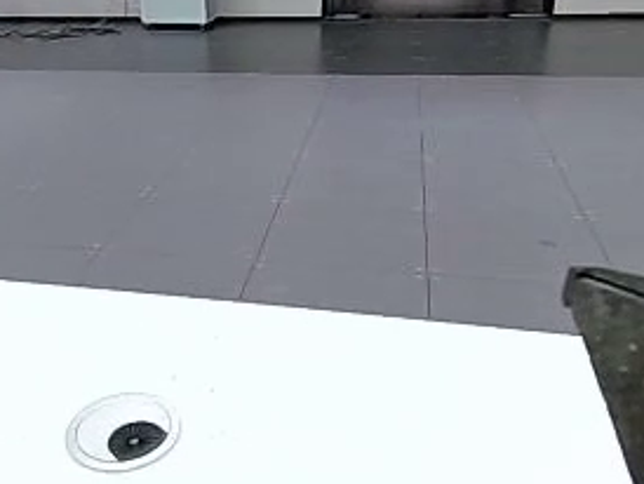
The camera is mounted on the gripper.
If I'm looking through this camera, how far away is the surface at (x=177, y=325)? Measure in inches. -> Measured from the camera, the surface at (x=177, y=325) is 17.6 in away.
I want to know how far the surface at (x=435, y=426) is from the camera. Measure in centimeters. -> The distance between the lens and the surface at (x=435, y=426) is 37.5 cm.
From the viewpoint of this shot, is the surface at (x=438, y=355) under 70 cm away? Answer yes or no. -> yes
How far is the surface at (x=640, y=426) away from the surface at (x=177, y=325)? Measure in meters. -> The real-world distance between the surface at (x=640, y=426) and the surface at (x=177, y=325) is approximately 0.383 m.
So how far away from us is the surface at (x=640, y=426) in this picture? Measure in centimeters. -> The surface at (x=640, y=426) appears at a camera distance of 8.7 cm.
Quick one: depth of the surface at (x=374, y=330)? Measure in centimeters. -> Along the camera's viewing axis, the surface at (x=374, y=330) is 45.3 cm out.
